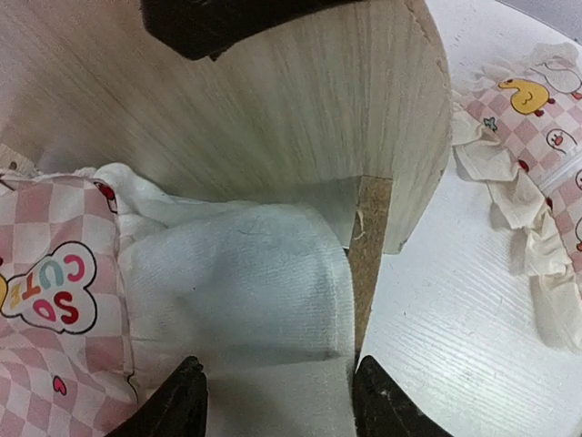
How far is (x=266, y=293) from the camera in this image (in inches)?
4.26

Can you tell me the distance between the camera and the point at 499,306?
0.615 ft

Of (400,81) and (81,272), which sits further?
(81,272)

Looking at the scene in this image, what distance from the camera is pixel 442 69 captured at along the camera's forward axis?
62 mm

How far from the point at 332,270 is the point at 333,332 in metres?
0.021

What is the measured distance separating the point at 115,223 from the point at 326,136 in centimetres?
10.2

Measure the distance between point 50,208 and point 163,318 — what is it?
0.243 ft

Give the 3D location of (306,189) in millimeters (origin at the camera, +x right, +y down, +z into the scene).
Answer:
(10, -11, 144)

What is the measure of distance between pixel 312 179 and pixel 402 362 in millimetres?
153

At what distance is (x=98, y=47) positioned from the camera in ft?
0.263

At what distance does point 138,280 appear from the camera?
0.392ft

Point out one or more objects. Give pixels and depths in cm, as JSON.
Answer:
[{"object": "headboard", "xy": [273, 109], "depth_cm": 9.6}]

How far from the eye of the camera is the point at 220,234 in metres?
0.120

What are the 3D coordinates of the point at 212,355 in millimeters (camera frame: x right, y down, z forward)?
(-26, 52, 104)

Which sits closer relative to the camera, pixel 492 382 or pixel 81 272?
pixel 81 272

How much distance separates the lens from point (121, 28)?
0.072 meters

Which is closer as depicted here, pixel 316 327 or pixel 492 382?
pixel 316 327

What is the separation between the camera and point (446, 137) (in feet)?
0.277
